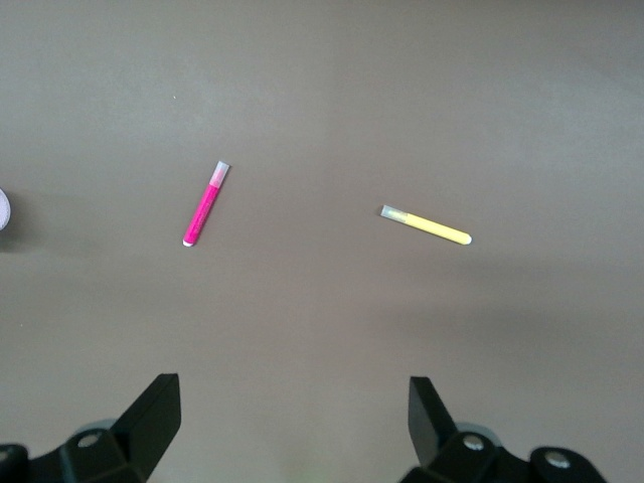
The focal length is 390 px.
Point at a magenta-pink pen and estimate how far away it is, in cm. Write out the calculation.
Pixel: (213, 186)
Edge pixels: (186, 246), (224, 163)
Apparent size = √((224 - 186)² + (246 - 163)²) = 91 px
Physical size ≈ 13.4 cm
Distance from the camera = focal length · physical size / apparent size = 390 · 13.4 / 91 = 57.4 cm
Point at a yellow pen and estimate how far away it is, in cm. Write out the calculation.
Pixel: (392, 213)
Edge pixels: (383, 210), (471, 241)
Apparent size = √((471 - 383)² + (241 - 210)²) = 93 px
Physical size ≈ 13.5 cm
Distance from the camera = focal length · physical size / apparent size = 390 · 13.5 / 93 = 56.6 cm
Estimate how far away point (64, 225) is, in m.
0.578
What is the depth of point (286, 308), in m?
0.591
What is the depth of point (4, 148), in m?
0.559
